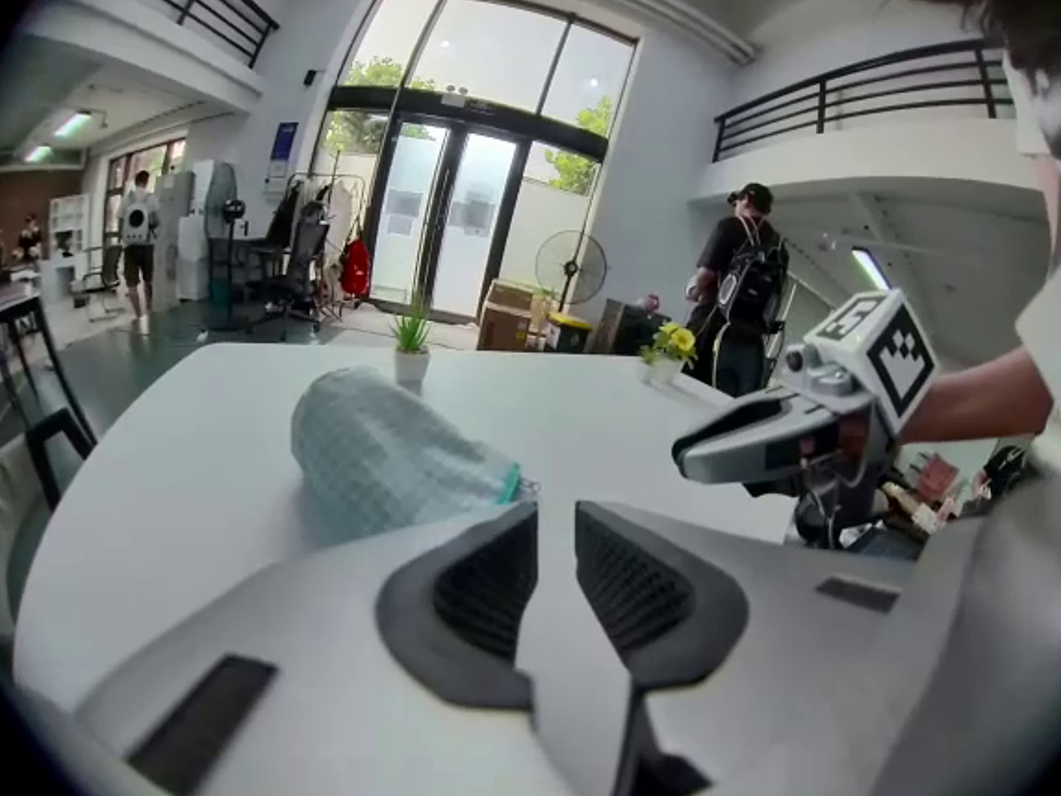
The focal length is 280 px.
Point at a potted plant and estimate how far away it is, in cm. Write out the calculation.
Position in the image: (674, 349)
Opposite edges: (645, 376), (689, 332)
Span in pixels = √((689 - 645)² + (376 - 332)²) = 62 px
Physical span ≈ 15.4 cm
Distance = focal length · physical span / span in pixels = 280 · 15.4 / 62 = 69.5 cm
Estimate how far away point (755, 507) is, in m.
0.294
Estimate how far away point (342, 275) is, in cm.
238.4
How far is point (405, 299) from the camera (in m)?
3.014
